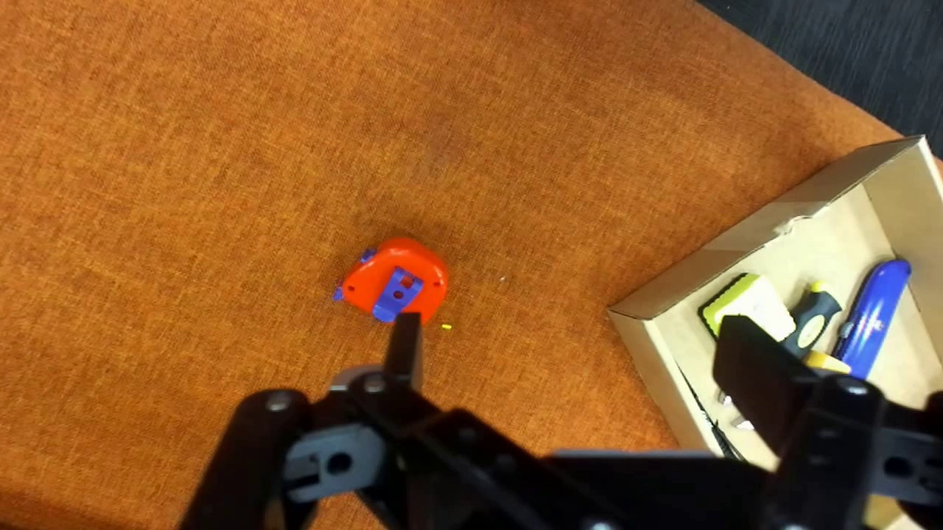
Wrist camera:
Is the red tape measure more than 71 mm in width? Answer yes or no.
no
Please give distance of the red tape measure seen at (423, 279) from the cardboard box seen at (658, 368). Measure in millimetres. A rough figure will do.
around 169 mm
